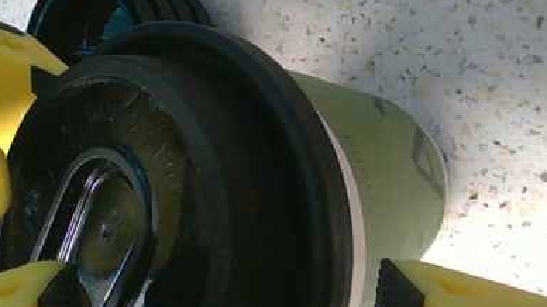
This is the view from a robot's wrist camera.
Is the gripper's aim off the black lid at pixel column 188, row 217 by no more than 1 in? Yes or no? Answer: yes
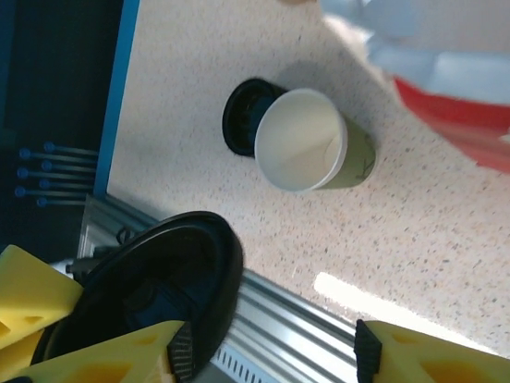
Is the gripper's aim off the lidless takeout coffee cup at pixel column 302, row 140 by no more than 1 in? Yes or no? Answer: no
